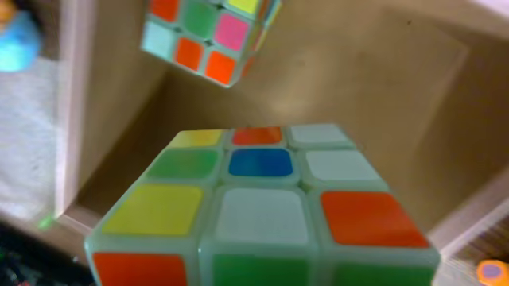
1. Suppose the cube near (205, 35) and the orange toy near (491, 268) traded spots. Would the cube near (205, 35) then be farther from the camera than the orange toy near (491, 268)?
yes
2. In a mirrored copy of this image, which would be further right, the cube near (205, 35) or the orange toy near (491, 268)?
the cube
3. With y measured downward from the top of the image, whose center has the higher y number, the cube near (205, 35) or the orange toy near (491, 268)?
the orange toy
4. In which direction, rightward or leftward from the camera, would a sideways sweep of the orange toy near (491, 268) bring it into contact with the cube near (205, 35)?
leftward
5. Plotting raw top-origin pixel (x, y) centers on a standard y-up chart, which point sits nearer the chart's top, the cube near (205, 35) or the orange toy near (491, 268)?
the orange toy
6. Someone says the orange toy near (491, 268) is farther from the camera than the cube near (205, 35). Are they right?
yes
